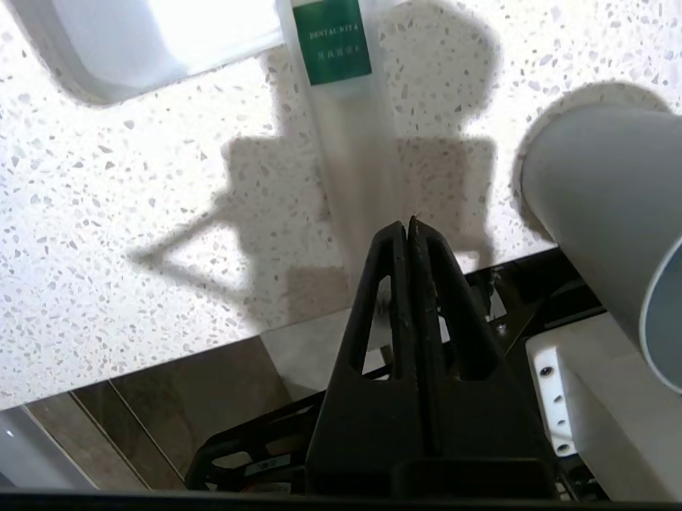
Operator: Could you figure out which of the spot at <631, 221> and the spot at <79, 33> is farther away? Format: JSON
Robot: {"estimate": "spot at <79, 33>"}
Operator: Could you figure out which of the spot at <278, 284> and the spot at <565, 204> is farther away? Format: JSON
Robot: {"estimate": "spot at <278, 284>"}
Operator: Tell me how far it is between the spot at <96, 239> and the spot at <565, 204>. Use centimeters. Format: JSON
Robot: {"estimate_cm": 20.6}
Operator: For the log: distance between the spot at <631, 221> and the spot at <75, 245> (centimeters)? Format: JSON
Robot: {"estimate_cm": 23.0}
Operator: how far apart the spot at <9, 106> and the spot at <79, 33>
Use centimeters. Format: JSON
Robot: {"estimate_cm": 4.1}
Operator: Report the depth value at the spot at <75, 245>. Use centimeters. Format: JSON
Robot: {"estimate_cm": 22.6}
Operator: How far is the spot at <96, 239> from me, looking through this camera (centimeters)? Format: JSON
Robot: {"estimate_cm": 22.4}
